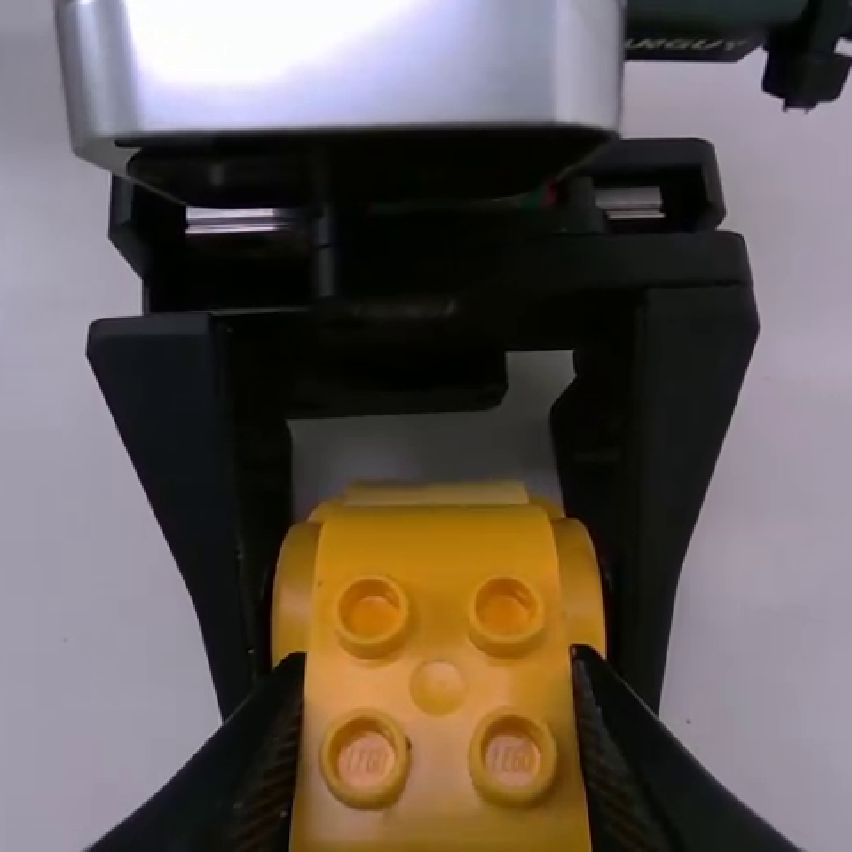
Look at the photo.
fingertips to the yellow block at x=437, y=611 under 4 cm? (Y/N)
Y

